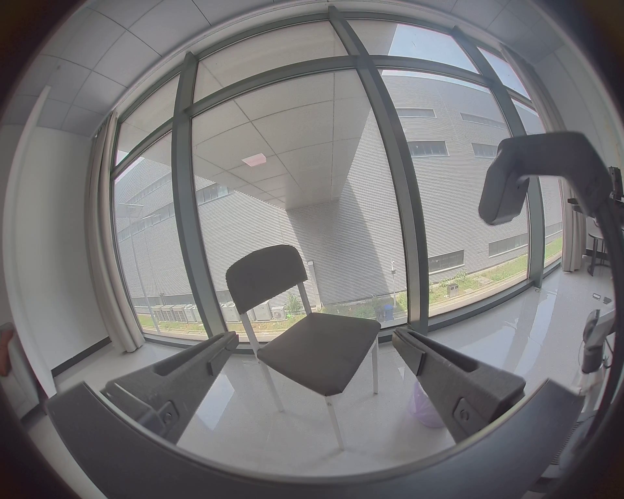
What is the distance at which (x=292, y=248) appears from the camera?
2.630 ft

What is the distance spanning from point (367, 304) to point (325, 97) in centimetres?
144.9

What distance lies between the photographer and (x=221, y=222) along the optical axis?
1095 millimetres

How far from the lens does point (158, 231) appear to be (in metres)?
1.144

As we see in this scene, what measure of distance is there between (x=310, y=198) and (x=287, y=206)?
0.150m

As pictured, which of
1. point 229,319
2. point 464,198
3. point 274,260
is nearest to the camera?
point 274,260

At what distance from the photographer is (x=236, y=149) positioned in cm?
101.3

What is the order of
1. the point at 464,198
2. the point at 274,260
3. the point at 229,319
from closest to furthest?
the point at 274,260 < the point at 464,198 < the point at 229,319

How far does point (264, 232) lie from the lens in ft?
3.523

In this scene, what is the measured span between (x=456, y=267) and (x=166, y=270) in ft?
7.617

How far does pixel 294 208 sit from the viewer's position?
1034 mm

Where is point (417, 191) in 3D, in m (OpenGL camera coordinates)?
(0.574, 0.326, -0.800)

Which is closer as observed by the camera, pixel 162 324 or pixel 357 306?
pixel 357 306

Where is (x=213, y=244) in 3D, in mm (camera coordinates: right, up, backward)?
(-720, 48, -1125)

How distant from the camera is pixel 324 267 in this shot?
3.500ft

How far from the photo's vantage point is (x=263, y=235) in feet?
3.536

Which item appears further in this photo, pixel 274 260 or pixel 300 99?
pixel 300 99

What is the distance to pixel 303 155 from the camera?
98.1cm

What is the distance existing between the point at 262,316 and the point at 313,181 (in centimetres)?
99.6

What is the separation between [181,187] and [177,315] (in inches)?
45.01

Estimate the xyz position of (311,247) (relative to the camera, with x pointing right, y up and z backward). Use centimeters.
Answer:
(-0.3, 2.1, -105.8)

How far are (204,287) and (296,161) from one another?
1.073 meters

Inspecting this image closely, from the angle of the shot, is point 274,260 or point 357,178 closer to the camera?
point 274,260
